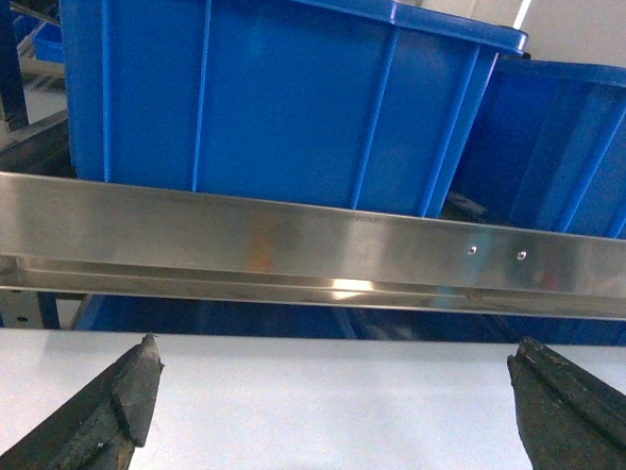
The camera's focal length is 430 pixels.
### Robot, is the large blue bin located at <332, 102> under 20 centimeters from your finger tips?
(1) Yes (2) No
2

